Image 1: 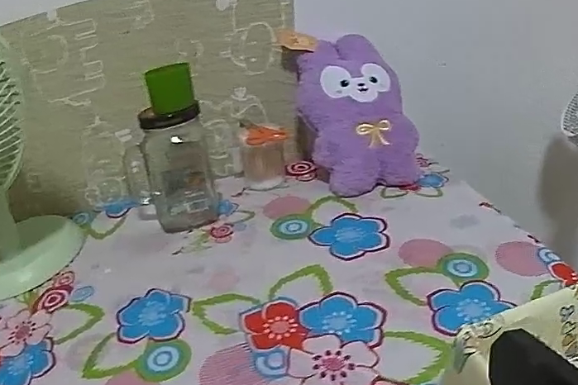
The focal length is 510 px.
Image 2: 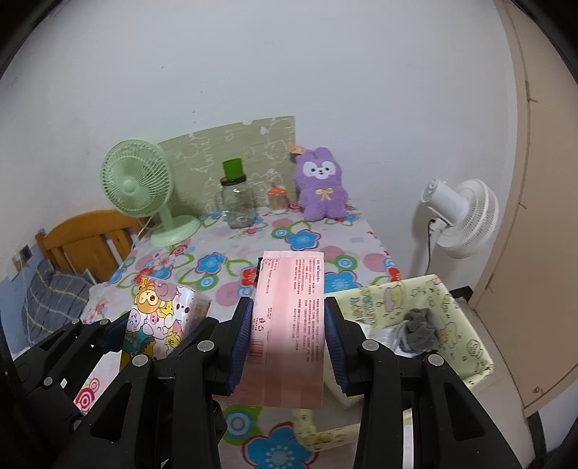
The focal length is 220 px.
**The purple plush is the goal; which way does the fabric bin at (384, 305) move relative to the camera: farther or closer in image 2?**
farther

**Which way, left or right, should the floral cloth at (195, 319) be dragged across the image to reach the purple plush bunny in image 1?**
right

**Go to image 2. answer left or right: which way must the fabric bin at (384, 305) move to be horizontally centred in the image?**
left

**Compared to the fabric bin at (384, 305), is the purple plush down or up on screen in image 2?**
up

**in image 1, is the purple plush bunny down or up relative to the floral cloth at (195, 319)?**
up

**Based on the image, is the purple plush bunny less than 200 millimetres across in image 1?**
Yes

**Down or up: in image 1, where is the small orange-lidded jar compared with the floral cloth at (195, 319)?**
up

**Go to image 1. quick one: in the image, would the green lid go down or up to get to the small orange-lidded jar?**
down

